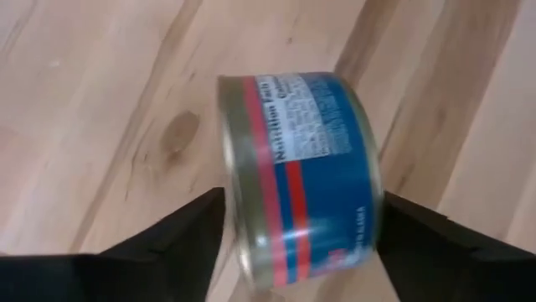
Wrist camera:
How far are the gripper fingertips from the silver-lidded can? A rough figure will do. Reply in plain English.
About 4 cm.

